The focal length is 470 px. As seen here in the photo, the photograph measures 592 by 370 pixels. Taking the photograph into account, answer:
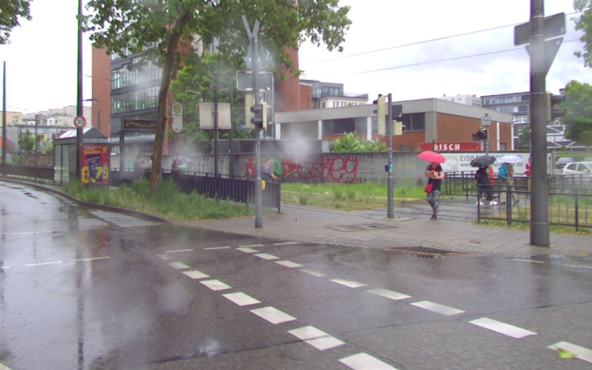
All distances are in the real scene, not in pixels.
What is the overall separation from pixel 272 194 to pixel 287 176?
1325cm

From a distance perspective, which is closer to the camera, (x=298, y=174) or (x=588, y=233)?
(x=588, y=233)

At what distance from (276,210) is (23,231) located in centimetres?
711

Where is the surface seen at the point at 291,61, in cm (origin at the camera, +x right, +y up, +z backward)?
(-13, 332, -1291)

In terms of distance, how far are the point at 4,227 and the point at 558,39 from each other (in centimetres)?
1312

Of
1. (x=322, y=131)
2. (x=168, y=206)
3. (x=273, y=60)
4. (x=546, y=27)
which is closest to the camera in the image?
(x=546, y=27)

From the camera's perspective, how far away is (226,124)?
1651 cm

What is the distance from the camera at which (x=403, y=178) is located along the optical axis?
24757 mm

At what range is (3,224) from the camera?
39.9ft

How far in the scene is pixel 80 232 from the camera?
20.7 m

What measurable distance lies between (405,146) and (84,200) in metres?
17.1

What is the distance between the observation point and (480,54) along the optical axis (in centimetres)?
1903

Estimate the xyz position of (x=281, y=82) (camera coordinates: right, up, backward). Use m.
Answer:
(-0.43, 2.80, -13.06)

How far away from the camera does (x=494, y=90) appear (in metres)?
19.0

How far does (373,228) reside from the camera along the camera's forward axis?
37.4 feet

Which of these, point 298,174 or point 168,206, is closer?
point 168,206

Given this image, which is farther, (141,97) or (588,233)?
(141,97)

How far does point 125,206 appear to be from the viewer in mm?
14711

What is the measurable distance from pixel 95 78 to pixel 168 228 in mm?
59070

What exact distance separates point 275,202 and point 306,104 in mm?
59118

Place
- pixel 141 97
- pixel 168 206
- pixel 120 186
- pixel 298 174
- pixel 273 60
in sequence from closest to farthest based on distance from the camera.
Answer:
pixel 273 60 < pixel 168 206 < pixel 120 186 < pixel 298 174 < pixel 141 97

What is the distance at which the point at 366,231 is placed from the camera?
1112 centimetres

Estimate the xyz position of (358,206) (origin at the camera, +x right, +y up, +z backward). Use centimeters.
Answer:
(221, -72, -1714)
